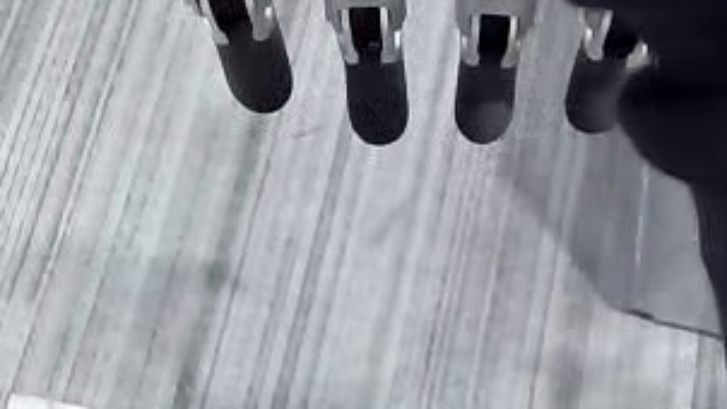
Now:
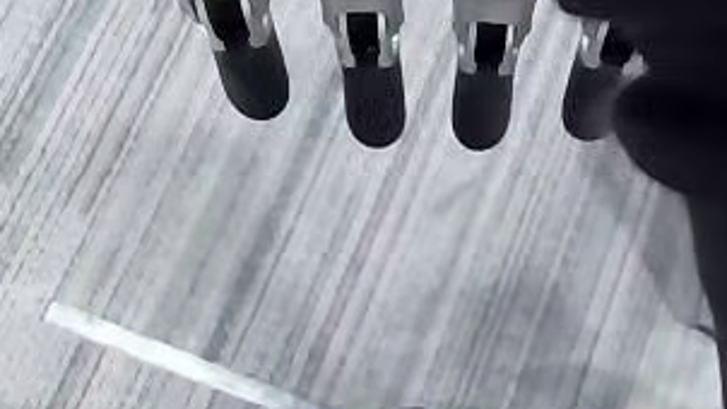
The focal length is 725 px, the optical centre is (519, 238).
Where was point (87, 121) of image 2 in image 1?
[18, 212]
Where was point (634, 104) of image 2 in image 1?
on the gripper
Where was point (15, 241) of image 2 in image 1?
out of view
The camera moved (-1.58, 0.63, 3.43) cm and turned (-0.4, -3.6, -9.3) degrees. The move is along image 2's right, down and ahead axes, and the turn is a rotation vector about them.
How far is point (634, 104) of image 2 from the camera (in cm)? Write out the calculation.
Same point in image 1: it moves with the camera, so can't triangulate
Depth by eye ≈ 7.1 cm
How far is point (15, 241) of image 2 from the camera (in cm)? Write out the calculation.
Same point in image 1: out of view, so can't triangulate
Depth by eye ≈ 50.7 cm
